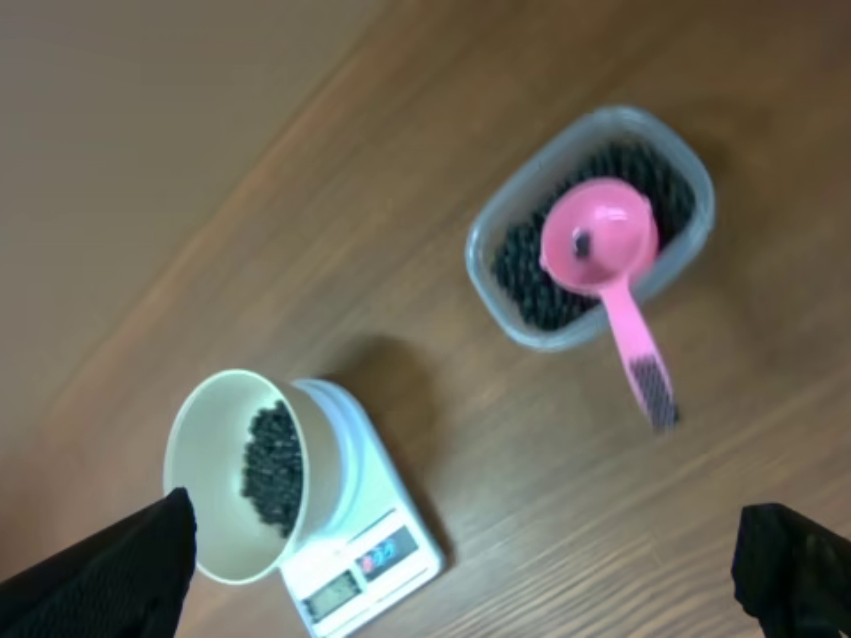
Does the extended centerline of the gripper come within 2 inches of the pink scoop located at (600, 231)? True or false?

False

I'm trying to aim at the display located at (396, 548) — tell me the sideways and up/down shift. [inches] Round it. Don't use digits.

Left three inches and down twelve inches

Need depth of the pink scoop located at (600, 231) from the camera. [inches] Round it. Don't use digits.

Fifteen inches

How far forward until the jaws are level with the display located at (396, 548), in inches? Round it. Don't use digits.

Eleven inches

